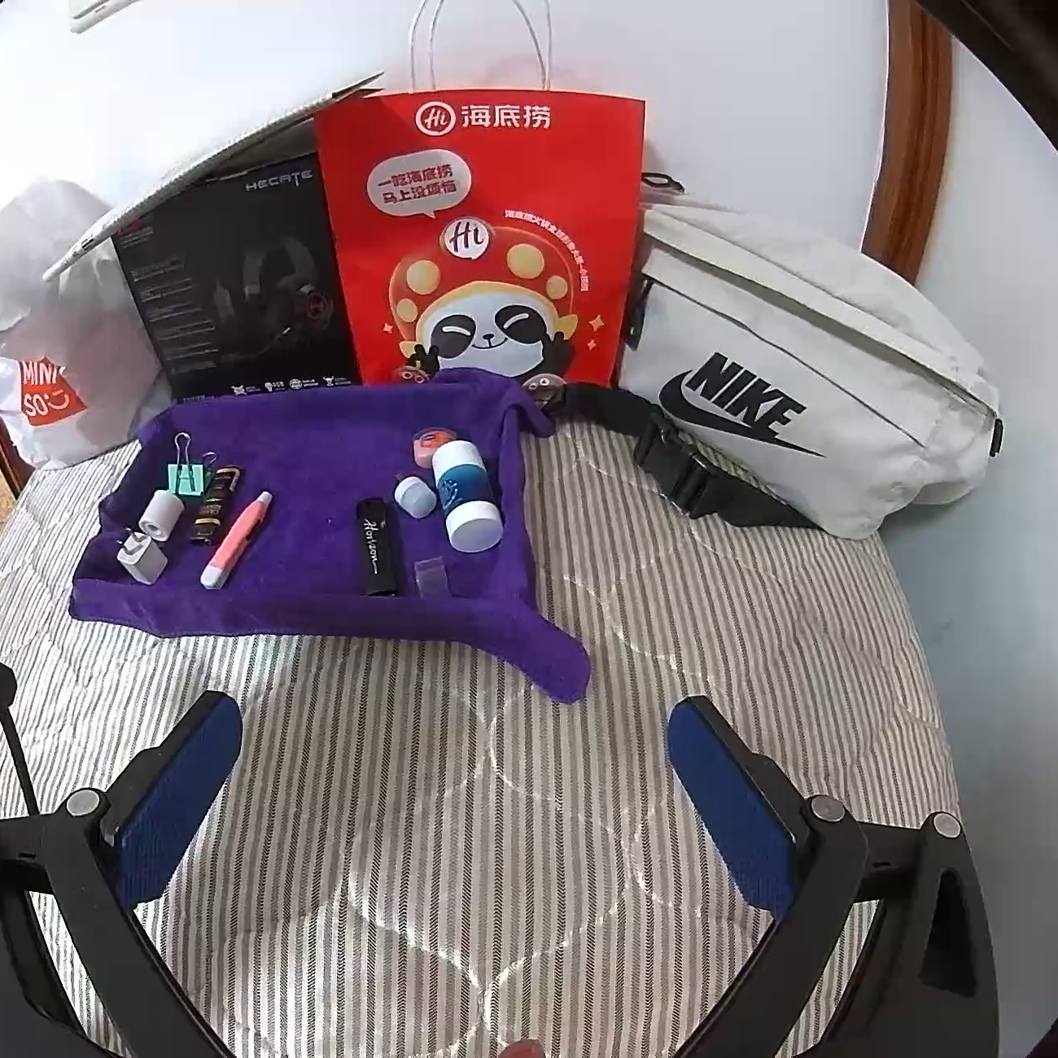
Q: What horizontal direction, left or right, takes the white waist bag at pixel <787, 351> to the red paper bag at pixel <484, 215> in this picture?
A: left
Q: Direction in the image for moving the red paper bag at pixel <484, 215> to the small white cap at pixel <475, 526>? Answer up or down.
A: down
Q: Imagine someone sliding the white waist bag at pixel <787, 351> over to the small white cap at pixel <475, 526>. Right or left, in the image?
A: left
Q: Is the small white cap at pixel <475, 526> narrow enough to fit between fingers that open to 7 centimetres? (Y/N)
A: Y
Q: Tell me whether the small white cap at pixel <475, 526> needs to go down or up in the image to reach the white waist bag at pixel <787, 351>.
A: up
